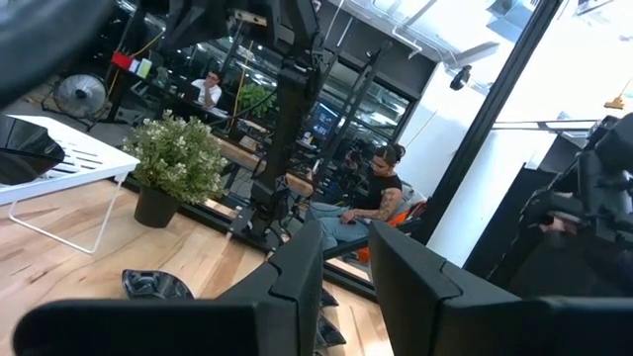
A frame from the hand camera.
What's the distance between the point at (532, 87) and the point at (495, 189)? In m, please. A rough figure will do. 1.1 metres
Work out how much farther the point at (436, 152) lies from the camera than the point at (387, 254) does. In m, please. A rough figure will do. 3.8 metres
From this vantage point, how far off is the point at (495, 189)? In m, please. A rough figure will do. 3.6 metres
What's the range from the camera to the point at (285, 105)? In m, please. A rough figure will do. 0.6 metres
Between the point at (436, 152) and the point at (394, 60), how far is it? In m, please. A rough figure will do. 1.3 metres
What's the range from the camera to the point at (394, 60)? In m, please. A rough figure will do. 4.1 metres
Using depth, how far is the point at (285, 105) from the point at (448, 245)? In m, please. A rough figure will do. 3.5 metres
Does the gap between the lens and the point at (448, 245) exceed 5 metres? Nope
